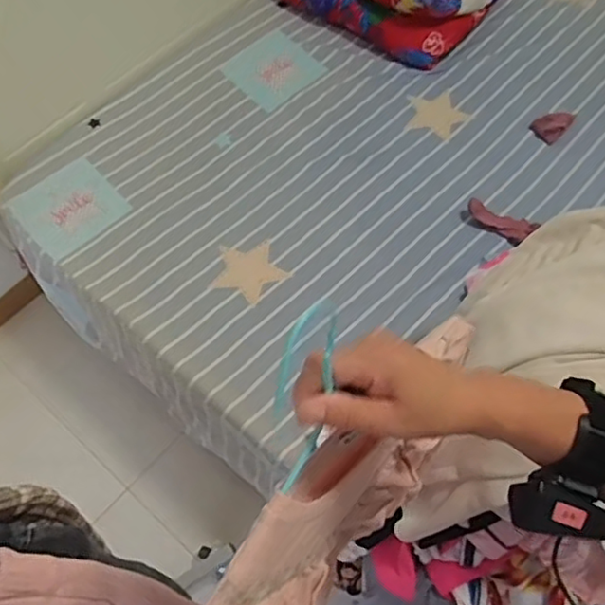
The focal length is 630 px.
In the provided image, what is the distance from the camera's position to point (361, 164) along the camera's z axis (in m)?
1.475

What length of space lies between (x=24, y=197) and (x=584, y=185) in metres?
1.257

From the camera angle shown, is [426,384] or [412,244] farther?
[412,244]

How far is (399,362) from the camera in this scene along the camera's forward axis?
380 mm

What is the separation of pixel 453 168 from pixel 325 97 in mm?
363

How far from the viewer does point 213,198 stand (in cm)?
145.9

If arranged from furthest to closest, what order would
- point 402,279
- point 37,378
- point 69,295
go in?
point 37,378, point 69,295, point 402,279

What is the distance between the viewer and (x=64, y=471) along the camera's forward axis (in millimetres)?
1642

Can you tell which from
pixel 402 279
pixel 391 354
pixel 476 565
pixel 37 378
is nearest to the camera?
pixel 391 354

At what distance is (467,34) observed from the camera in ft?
5.074

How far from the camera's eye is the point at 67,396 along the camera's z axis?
1747 millimetres

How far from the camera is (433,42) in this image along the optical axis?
1500 mm

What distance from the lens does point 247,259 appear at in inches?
52.39

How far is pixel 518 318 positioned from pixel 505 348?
0.141 ft

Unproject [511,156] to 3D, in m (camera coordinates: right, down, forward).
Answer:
(0.486, -0.338, 1.441)

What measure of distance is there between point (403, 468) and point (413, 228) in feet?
2.652

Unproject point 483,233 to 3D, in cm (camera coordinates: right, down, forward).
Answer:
(37.9, -14.4, 130.1)

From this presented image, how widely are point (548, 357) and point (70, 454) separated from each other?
1.323 meters

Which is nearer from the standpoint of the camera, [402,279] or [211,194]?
[402,279]

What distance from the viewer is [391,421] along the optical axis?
382 mm

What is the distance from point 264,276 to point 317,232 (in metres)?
0.208

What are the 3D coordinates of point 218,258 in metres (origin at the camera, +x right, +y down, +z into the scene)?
(-0.175, -0.093, 1.343)

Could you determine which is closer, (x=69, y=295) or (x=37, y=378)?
(x=69, y=295)
